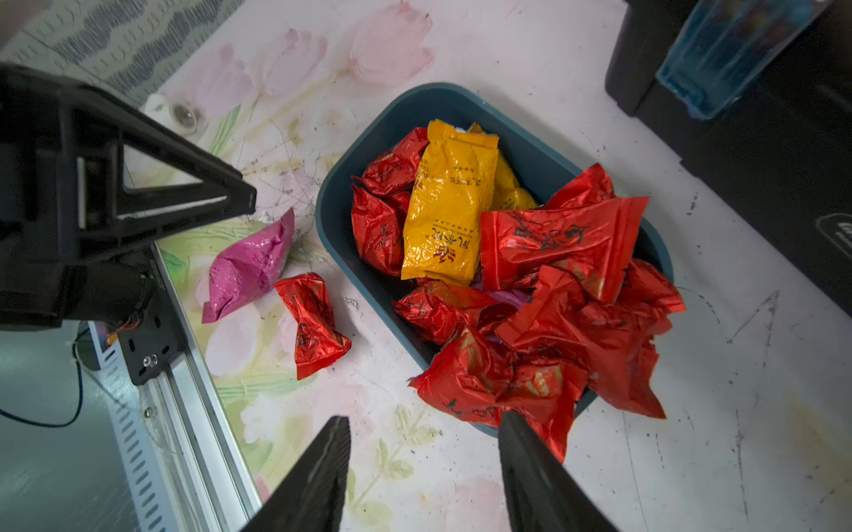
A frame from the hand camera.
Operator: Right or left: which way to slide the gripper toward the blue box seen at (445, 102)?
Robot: right
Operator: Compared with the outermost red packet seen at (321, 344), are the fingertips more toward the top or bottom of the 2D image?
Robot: bottom
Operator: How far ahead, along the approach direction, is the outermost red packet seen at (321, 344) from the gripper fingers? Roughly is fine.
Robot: 15 centimetres
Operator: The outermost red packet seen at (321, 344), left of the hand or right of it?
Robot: left
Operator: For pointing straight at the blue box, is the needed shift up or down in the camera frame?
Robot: up
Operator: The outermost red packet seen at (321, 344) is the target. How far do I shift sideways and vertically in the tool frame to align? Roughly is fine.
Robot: left by 9 centimetres and down by 10 centimetres
